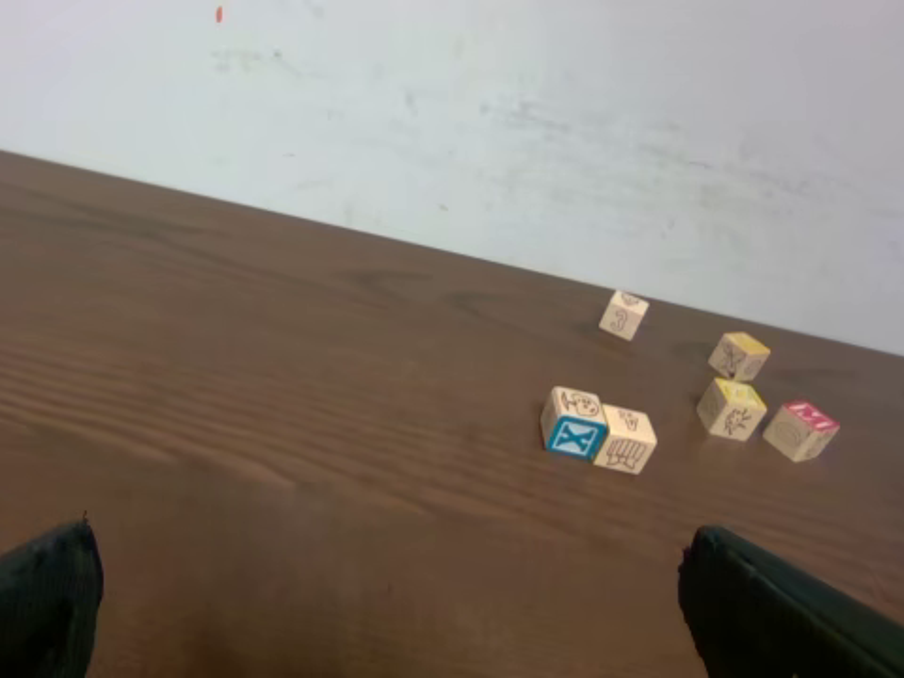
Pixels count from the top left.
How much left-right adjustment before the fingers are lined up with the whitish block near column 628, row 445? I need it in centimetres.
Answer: right: 14.3
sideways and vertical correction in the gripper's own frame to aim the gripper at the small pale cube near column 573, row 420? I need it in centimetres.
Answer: right: 11.0 / down: 13.6
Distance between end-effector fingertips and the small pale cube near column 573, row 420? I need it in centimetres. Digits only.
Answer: 30.0
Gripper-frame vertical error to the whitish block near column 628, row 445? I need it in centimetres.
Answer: down: 14.9
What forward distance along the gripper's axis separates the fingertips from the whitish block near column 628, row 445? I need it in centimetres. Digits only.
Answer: 23.6
